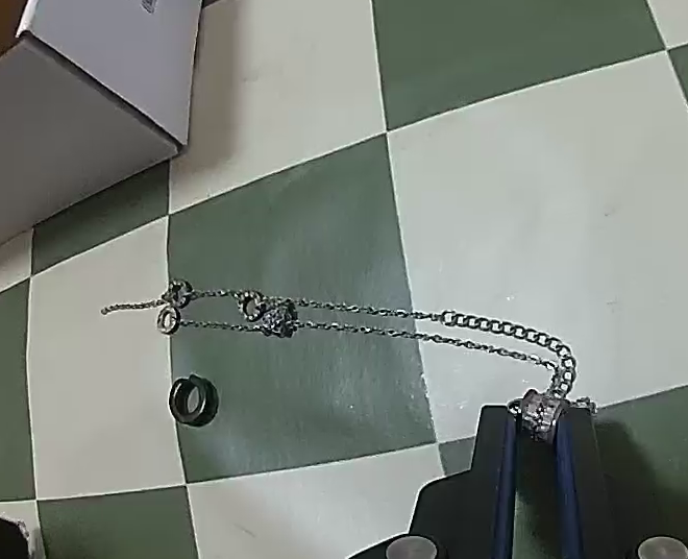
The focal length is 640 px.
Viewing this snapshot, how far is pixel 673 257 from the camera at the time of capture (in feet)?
0.41

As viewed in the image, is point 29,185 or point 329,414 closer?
point 329,414

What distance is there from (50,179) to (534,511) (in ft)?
0.60

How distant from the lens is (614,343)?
0.419 feet

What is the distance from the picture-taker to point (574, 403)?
0.415ft

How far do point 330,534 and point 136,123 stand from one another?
12.6 centimetres

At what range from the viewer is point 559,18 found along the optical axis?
0.502ft

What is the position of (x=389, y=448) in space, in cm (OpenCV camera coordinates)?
(0.9, 3.9, 14.6)

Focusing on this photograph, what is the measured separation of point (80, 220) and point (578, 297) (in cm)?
17.3

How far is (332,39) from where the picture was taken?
0.610 ft

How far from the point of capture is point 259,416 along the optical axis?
0.16 metres

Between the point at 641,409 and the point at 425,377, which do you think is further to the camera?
the point at 425,377

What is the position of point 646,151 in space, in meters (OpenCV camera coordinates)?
(0.069, -0.030, 0.134)

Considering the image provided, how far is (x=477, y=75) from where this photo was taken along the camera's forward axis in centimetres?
15.9

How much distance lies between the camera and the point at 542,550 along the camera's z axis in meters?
0.12

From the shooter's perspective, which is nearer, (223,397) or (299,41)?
(223,397)

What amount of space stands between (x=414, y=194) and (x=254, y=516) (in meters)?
0.09
